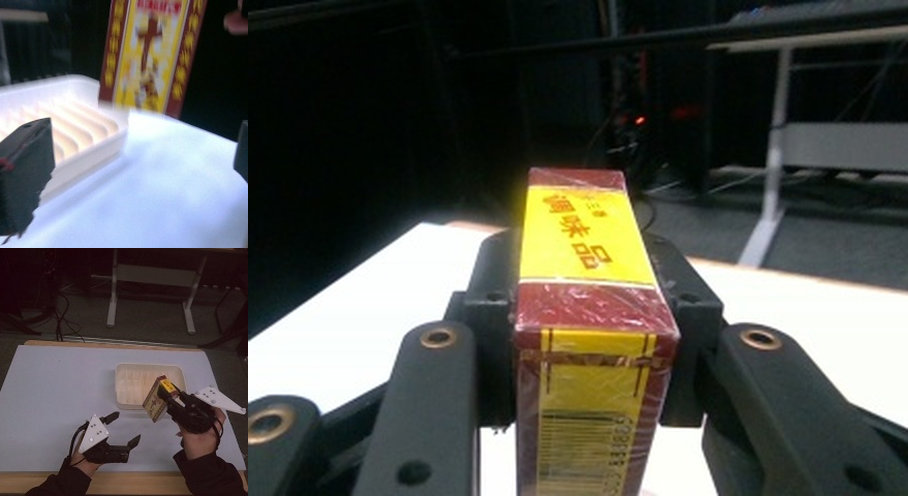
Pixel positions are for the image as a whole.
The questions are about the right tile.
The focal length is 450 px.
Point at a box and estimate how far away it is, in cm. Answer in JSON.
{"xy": [591, 342], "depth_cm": 6.4}
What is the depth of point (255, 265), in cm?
112.2
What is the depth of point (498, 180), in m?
1.74
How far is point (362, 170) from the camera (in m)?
1.38
